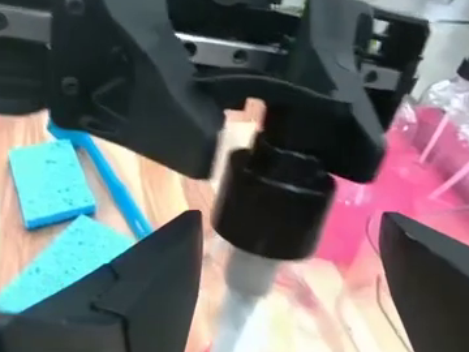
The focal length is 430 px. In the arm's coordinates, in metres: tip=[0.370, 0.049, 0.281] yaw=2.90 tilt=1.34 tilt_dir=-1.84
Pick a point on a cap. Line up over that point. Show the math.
Cap: at (271, 201)
Going straight down, the gripper lands at: (289, 249)
Gap right in the picture ≈ -0.006 m
Gap up in the picture ≈ 0.009 m
Picture right, in the arm's axes = (cos(yaw), sin(yaw)) = (cos(2.90), sin(2.90)) = (-0.971, 0.239)
Picture up, in the arm's axes = (-sin(yaw), cos(yaw)) = (-0.239, -0.971)
Move = gap right × picture right + gap up × picture up = -0.006 × (-0.971, 0.239) + 0.009 × (-0.239, -0.971) = (0.004, -0.010) m
Goal = tip + move = (0.370, 0.049) + (0.004, -0.010) = (0.374, 0.039) m
Distance to move = √(0.004² + (-0.010)²) = 0.011 m
Lined up already (within 0.02 m)? 0.011 < 0.02, so yes
